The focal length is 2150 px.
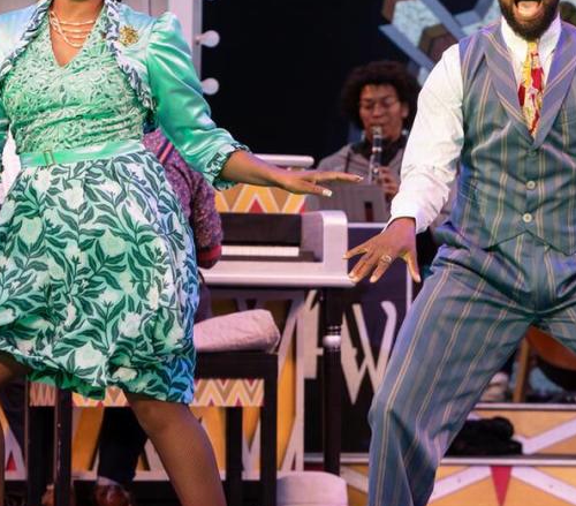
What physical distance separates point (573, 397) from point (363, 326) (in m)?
1.45

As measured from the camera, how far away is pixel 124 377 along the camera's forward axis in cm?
538

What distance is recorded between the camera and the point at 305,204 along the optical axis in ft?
26.2

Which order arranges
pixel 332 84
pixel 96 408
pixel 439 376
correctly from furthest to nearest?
1. pixel 332 84
2. pixel 96 408
3. pixel 439 376

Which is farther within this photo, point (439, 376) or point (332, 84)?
point (332, 84)

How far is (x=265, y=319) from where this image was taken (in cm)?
686

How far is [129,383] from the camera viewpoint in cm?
540

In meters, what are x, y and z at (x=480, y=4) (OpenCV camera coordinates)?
(1.03, -1.32, 11.40)

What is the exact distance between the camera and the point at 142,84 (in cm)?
553

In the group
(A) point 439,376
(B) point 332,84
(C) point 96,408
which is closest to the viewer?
(A) point 439,376

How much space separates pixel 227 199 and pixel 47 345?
7.65 feet

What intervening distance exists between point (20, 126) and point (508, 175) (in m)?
1.27

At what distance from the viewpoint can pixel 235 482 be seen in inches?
275

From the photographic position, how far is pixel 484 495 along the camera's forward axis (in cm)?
809

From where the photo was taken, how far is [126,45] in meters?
5.56

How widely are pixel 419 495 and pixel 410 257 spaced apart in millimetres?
698

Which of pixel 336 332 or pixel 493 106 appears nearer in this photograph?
pixel 493 106

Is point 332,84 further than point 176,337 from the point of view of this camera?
Yes

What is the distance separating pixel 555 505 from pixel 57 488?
214cm

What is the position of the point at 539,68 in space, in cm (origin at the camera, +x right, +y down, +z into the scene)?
(64, -47, 546)

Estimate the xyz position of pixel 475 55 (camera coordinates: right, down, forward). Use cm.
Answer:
(48, -50, 546)

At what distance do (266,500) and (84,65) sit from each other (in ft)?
6.41

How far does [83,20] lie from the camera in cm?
562
